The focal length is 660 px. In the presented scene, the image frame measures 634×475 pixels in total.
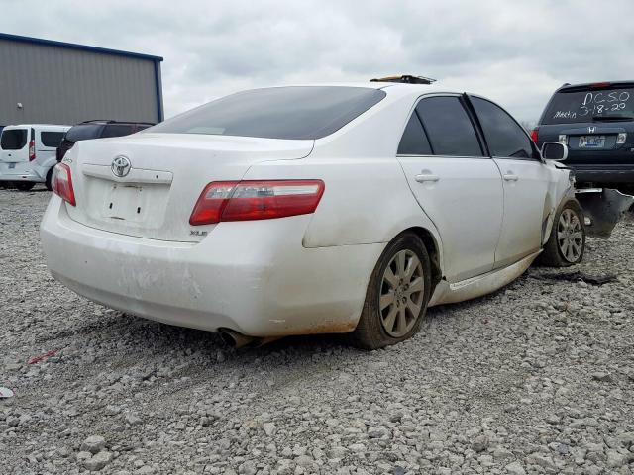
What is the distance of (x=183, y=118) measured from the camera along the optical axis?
394 centimetres

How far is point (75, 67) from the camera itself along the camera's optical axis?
88.0 feet

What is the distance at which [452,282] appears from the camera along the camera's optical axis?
13.0 feet

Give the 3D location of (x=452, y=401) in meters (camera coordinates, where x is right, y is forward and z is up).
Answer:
(0.60, 2.93, -0.73)

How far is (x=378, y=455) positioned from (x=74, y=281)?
1.77m

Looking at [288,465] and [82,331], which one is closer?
[288,465]

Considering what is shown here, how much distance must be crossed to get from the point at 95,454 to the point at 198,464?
41 cm

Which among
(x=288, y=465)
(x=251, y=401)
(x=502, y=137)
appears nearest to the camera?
(x=288, y=465)

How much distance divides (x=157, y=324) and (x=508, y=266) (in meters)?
2.40

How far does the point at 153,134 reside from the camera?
360 cm

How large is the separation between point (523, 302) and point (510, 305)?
13 cm

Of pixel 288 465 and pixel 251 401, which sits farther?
pixel 251 401

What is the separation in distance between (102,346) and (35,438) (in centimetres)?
106

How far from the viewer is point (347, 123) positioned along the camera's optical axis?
3.31 meters

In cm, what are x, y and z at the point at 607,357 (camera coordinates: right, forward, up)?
(154, 351, -64)

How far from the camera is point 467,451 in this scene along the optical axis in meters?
2.49

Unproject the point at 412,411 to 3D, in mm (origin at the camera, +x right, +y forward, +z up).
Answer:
(407, 2820, -740)

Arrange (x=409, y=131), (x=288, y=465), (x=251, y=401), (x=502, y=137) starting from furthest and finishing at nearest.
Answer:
(x=502, y=137) → (x=409, y=131) → (x=251, y=401) → (x=288, y=465)

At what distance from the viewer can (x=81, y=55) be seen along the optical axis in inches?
1061

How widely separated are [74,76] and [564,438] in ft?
90.3

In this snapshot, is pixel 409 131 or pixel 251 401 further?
pixel 409 131

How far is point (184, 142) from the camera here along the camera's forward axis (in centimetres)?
310

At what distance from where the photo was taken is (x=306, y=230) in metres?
2.87
